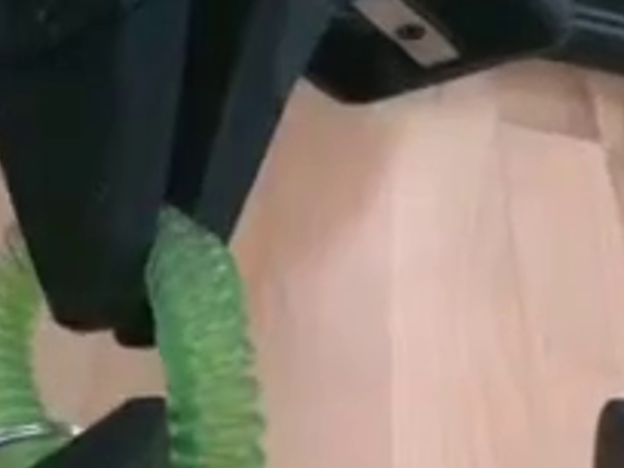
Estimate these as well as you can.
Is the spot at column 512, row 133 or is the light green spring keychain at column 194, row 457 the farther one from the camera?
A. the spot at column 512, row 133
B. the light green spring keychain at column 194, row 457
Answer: A. the spot at column 512, row 133
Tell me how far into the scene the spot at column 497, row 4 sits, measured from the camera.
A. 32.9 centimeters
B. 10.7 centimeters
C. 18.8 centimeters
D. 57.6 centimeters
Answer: C. 18.8 centimeters
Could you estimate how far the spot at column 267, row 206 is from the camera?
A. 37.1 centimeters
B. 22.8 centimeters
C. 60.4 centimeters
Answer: A. 37.1 centimeters
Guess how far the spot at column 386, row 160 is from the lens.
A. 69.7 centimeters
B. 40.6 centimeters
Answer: B. 40.6 centimeters
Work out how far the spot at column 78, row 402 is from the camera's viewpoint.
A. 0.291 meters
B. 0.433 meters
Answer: A. 0.291 meters
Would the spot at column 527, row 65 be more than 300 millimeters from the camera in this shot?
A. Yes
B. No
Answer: A. Yes
